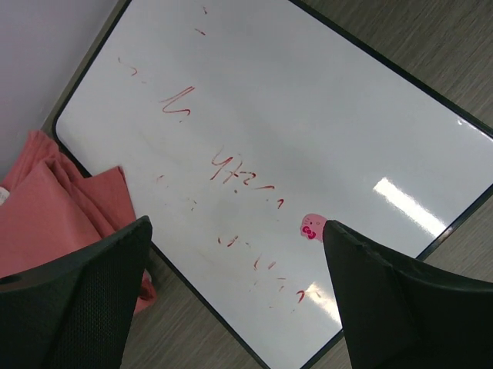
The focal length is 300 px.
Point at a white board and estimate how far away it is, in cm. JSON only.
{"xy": [357, 149], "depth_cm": 27.5}
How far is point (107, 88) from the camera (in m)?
0.361
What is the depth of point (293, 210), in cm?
29.3
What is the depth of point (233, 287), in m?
0.312
